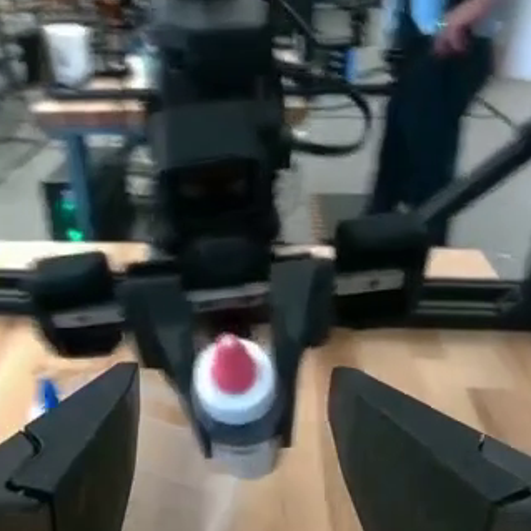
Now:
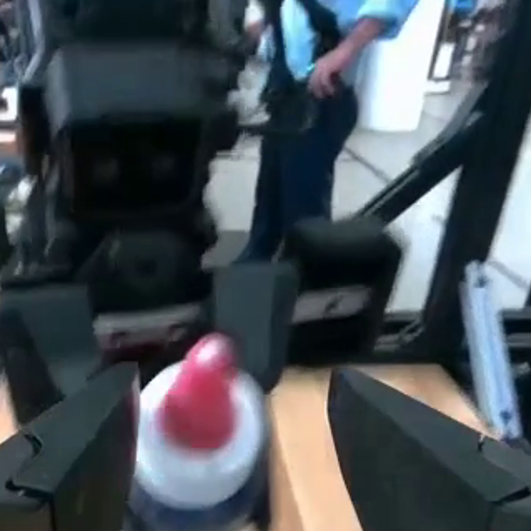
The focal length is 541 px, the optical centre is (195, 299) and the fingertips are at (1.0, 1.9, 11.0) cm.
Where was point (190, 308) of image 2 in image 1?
[259, 285]
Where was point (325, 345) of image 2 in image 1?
[376, 313]
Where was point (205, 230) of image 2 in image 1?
[271, 227]
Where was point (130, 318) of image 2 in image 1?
[214, 293]
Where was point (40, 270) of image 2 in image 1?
[152, 257]
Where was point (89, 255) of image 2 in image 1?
[184, 249]
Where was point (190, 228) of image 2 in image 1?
[258, 228]
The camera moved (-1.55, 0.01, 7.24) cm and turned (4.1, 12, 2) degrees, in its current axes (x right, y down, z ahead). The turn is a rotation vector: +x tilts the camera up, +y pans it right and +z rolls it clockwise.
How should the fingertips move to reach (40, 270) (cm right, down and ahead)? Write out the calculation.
Match in image 1: (152, 257)
Lens distortion: too large to triangulate
Estimated depth ~ 18.4 cm
Right of the camera = (x - centre x) * depth / focal length = (40 - 195) * 18.4 / 541 = -5.3 cm
Down from the camera = (y - centre y) * depth / focal length = (270 - 299) * 18.4 / 541 = -1.0 cm
Offset = (right, down, depth) - fingertips = (-5.3, -1.0, 18.4) - (1.0, 1.9, 11.0) = (-6.3, -2.9, 7.4) cm
Is that point where the fingertips would close? no
